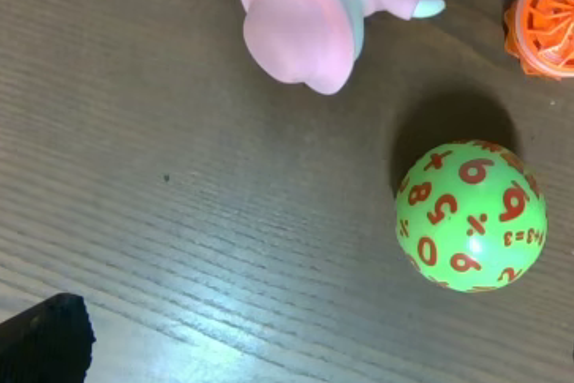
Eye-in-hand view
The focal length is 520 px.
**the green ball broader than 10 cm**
No

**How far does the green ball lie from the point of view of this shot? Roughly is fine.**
20 cm

